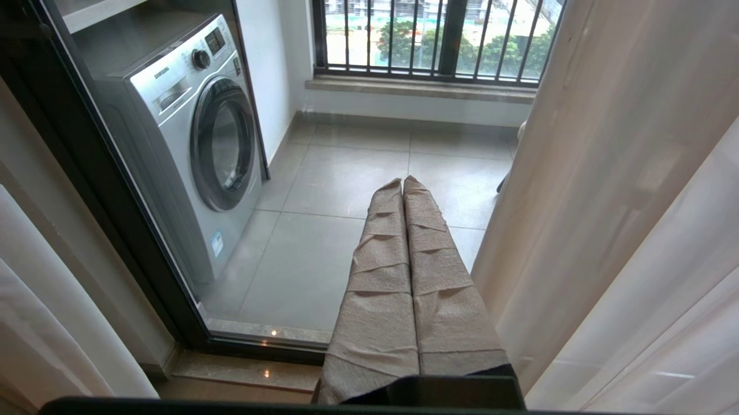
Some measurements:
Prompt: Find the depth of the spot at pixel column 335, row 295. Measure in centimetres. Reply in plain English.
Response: It's 107.5 centimeters away.

